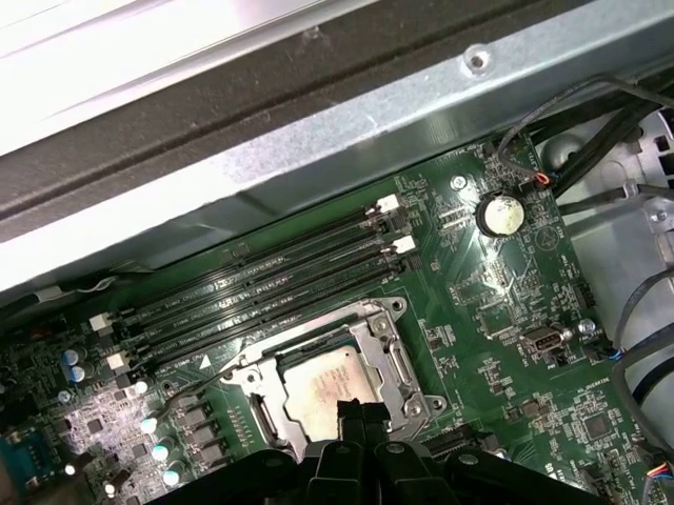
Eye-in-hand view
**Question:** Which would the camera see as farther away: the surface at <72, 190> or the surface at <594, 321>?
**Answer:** surface at <594, 321>

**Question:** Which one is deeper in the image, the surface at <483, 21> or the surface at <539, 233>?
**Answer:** surface at <539, 233>

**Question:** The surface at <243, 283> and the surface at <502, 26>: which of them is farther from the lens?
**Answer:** surface at <243, 283>

